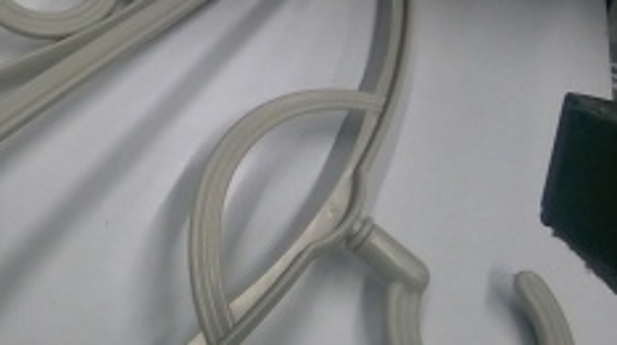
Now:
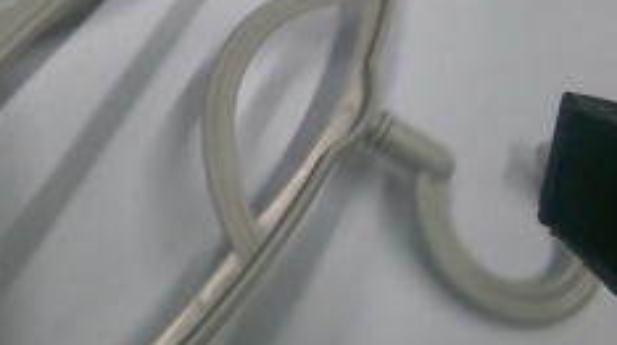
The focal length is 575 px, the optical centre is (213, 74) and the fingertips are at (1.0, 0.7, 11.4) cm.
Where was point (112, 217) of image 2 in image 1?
[80, 289]
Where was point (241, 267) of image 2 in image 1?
out of view
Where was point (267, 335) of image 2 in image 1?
out of view
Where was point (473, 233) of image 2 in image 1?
out of view
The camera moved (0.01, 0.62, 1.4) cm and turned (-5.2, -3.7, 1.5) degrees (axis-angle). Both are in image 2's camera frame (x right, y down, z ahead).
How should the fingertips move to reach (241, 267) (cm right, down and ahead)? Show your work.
In image 1: out of view, so can't triangulate
Depth ≈ 17.5 cm
Right of the camera = (x - centre x) · depth / focal length = (241 - 213) · 17.5 / 575 = 0.9 cm
Down from the camera = (y - centre y) · depth / focal length = (267 - 74) · 17.5 / 575 = 5.9 cm
Offset = (right, down, depth) - fingertips = (0.9, 5.9, 17.5) - (1.0, 0.7, 11.4) = (-0.1, 5.2, 6.1) cm
Between the fingers? no
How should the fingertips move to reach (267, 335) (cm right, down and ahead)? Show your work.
In image 1: out of view, so can't triangulate
Depth ≈ 16.5 cm
Right of the camera = (x - centre x) · depth / focal length = (267 - 213) · 16.5 / 575 = 1.5 cm
Down from the camera = (y - centre y) · depth / focal length = (335 - 74) · 16.5 / 575 = 7.5 cm
Offset = (right, down, depth) - fingertips = (1.5, 7.5, 16.5) - (1.0, 0.7, 11.4) = (0.5, 6.8, 5.1) cm
Between the fingers? no
